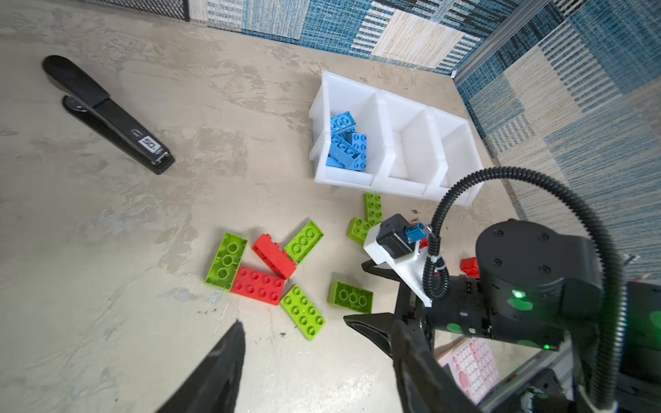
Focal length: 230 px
Pushing the black stapler to the blue studded plastic brick at (343, 122) moves it, in depth from the camera, farther
the on-screen vertical direction for getting the black stapler to the blue lego at (416, 231) is down
Carrying the black stapler to the lime green brick at (301, 310) means a horizontal move to the right in the frame.
As the camera sees it, getting the lime green brick at (301, 310) to the blue lego at (416, 231) takes a move of 118 mm to the right, 110 mm up and 85 mm back.
The blue studded plastic brick at (343, 122), when compared with the black stapler in the photo, sits on the right.
